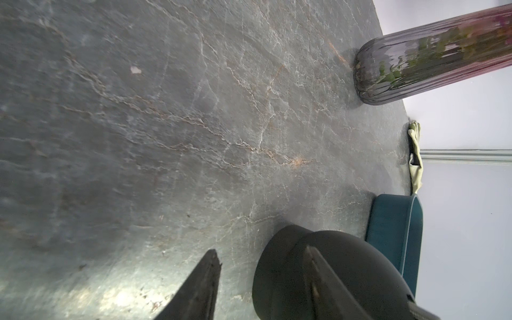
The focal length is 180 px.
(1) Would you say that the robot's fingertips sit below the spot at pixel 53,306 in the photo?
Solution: No
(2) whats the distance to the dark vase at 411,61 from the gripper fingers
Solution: About 32.7cm
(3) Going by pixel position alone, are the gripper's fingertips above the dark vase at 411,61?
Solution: No
